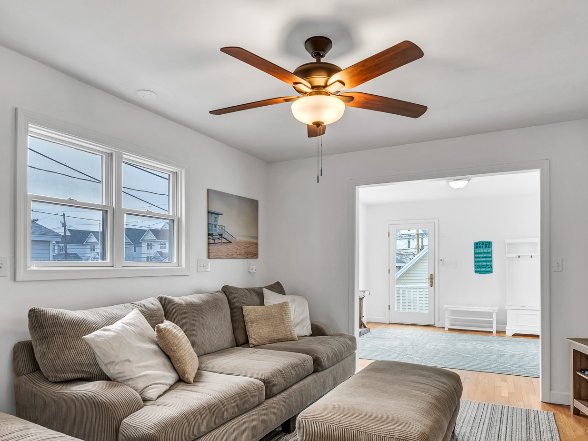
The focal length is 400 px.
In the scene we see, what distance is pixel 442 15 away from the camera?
2.14 meters

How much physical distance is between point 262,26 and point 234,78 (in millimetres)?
641

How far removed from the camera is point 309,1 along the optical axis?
80.6 inches

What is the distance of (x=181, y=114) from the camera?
140 inches

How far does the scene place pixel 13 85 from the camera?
2556 millimetres

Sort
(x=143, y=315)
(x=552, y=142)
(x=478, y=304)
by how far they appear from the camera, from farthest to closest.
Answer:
1. (x=478, y=304)
2. (x=552, y=142)
3. (x=143, y=315)

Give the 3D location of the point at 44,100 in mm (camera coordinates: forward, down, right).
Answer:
(2718, -742, -1581)

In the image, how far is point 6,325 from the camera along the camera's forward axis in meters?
2.37

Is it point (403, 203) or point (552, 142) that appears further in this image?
point (403, 203)

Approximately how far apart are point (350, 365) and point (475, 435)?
4.74 ft

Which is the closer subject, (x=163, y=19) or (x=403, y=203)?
(x=163, y=19)

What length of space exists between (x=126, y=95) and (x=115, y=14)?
1040mm

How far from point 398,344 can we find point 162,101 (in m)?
4.58

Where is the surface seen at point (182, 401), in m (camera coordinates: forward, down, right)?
(2.11, 0.98, -0.60)

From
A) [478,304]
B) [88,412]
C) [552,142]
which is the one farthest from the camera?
[478,304]

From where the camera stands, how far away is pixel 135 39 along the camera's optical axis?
2428 mm

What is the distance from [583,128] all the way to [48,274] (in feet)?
14.3

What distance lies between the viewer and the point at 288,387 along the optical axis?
2867 mm

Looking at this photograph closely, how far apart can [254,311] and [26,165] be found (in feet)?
6.78

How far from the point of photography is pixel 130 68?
9.06 feet

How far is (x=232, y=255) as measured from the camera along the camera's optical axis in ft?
14.2

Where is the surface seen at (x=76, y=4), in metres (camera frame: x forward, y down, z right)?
(2.13, -1.04, -1.06)
